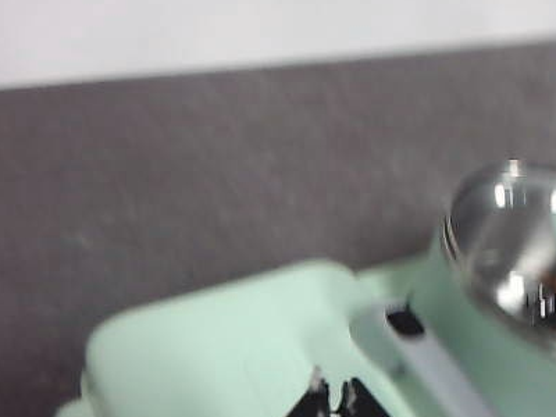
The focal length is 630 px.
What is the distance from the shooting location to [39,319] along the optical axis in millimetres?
442

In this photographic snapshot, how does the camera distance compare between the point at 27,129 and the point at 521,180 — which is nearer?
the point at 521,180

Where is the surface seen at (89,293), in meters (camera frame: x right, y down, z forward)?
(-0.134, 0.062, 0.463)

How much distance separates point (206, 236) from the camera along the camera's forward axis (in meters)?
0.522

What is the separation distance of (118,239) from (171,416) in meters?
0.229

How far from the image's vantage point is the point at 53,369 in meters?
0.414

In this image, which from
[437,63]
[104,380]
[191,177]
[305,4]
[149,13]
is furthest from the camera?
[437,63]

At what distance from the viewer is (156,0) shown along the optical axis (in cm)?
65.4

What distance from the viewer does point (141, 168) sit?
0.576 m

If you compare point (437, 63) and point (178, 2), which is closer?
point (178, 2)

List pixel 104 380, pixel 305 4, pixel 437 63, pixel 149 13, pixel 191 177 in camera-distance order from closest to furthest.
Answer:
pixel 104 380 → pixel 191 177 → pixel 149 13 → pixel 305 4 → pixel 437 63

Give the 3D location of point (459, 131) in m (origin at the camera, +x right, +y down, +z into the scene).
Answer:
(0.205, -0.088, 0.707)

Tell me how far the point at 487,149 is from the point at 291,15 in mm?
267

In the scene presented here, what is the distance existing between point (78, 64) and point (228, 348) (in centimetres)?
42.8

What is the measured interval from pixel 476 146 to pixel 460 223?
33.8 cm

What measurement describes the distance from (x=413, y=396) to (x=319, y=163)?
13.47 inches

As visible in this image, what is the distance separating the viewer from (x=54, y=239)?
0.498 meters

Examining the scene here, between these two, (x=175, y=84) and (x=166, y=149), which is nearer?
(x=166, y=149)

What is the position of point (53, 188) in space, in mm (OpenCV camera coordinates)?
(-183, -16, 541)

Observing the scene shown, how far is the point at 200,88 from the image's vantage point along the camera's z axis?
0.693 metres

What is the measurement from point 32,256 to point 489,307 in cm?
33.4

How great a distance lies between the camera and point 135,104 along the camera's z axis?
651mm

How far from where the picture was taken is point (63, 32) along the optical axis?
0.635 meters
